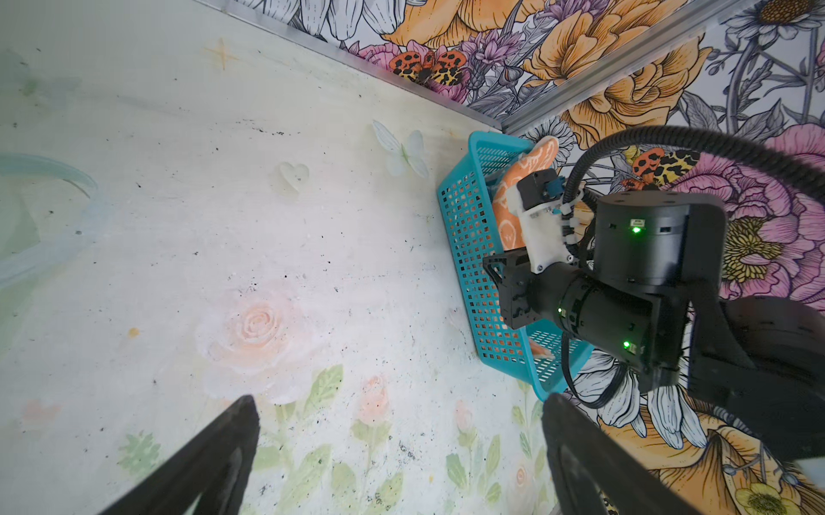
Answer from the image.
Q: Lateral shift needed to align the end effector with the blue basket @ (502,346)? Tell me briefly.
A: 144 mm right or so.
Q: How far is it, along the gripper's heading, from the fingertips to the blue basket @ (502,346)? Tell me briefly.
A: 240 mm from the fingertips.
